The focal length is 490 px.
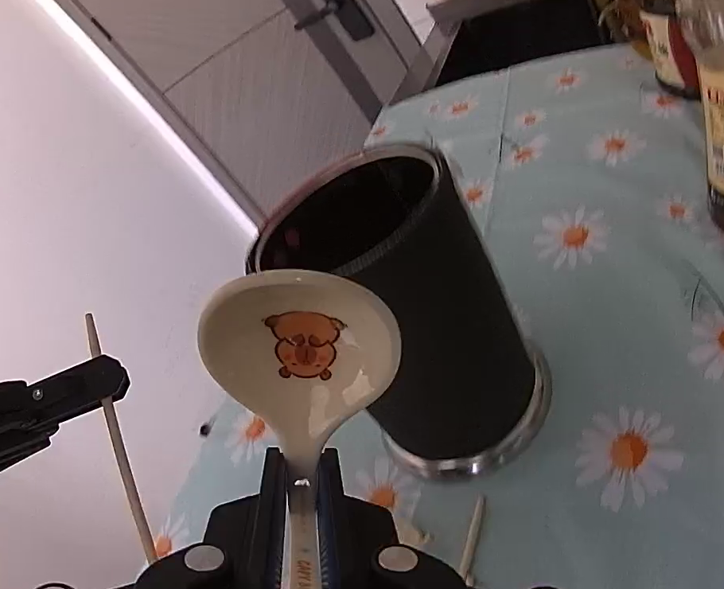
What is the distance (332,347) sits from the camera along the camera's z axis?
4.18 inches

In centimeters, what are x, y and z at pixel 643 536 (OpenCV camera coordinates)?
(14.5, 11.3, 19.2)

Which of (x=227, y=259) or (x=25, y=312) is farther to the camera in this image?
(x=227, y=259)

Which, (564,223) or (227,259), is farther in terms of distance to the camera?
(227,259)

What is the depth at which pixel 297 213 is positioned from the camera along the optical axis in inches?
10.15

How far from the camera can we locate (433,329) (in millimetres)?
207

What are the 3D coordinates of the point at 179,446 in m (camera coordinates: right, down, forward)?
(-0.624, 0.521, 1.543)

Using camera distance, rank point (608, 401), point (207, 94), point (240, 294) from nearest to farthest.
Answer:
1. point (240, 294)
2. point (608, 401)
3. point (207, 94)

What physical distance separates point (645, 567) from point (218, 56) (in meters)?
1.514

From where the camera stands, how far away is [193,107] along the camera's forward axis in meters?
1.479

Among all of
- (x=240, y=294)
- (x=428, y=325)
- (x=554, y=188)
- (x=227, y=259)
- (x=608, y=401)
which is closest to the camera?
(x=240, y=294)

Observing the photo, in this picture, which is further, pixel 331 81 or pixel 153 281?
pixel 153 281

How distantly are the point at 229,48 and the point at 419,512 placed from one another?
139.0 centimetres

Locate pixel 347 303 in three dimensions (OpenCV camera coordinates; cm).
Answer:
(-0.3, 0.2, 10.2)

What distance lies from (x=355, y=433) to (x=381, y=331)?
250 millimetres

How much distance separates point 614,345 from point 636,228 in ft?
0.360

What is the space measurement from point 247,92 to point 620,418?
142.6cm

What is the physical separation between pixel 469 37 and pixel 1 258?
4.350 ft

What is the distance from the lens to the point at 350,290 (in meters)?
0.101

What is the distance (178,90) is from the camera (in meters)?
1.435

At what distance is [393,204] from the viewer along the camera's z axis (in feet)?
0.867

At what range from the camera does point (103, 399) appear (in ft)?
0.615

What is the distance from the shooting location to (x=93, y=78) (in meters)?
1.362
